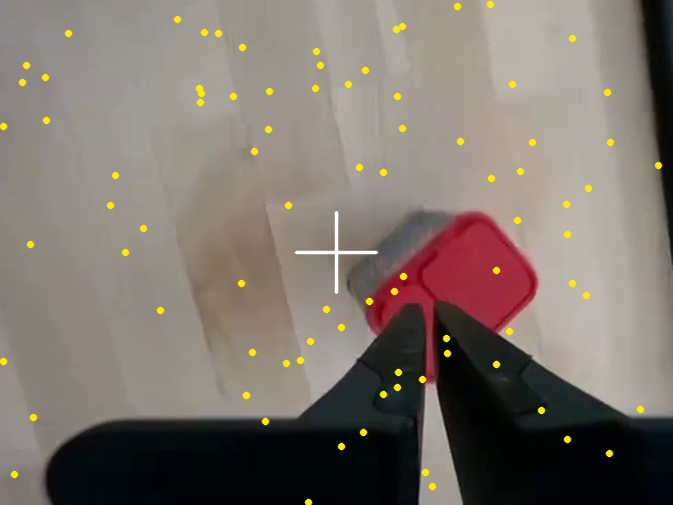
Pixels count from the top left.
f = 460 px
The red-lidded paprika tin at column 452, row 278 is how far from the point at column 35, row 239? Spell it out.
Twenty-one centimetres

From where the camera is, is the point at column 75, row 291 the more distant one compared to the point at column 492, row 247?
Yes

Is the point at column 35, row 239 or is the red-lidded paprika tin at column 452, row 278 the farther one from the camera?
The point at column 35, row 239

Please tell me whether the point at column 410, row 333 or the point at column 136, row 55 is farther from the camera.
The point at column 136, row 55

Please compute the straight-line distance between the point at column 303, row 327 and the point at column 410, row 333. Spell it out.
Seventeen centimetres

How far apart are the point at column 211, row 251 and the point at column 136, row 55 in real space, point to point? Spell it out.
Ten centimetres

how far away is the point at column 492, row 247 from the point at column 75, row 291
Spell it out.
Twenty-one centimetres

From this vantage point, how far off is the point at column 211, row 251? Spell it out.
Twenty-five centimetres

